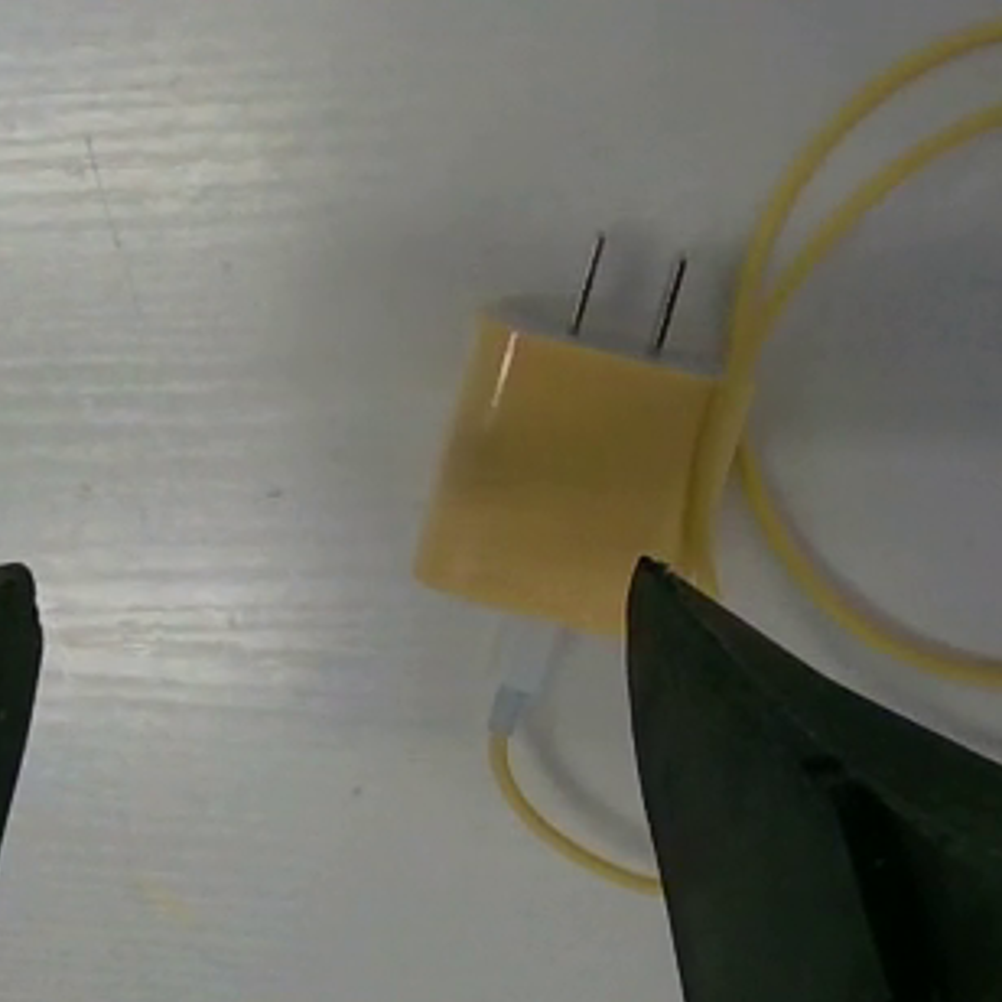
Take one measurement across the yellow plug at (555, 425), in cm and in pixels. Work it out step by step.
Physical size ≈ 3.3 cm
Edge pixels: (460, 400), (686, 460)
Size in pixels = √((686 - 460)² + (460 - 400)²) = 234 px
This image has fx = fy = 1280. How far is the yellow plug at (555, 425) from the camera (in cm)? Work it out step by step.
Distance from the camera = focal length · physical size / size in pixels = 1280 · 3.3 / 234 = 18.1 cm
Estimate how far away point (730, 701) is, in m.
0.103
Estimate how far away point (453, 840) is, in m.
0.229
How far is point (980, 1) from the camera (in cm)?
18.6
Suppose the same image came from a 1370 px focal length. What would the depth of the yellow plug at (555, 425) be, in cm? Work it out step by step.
Distance from the camera = focal length · physical size / size in pixels = 1370 · 3.3 / 234 = 19.3 cm
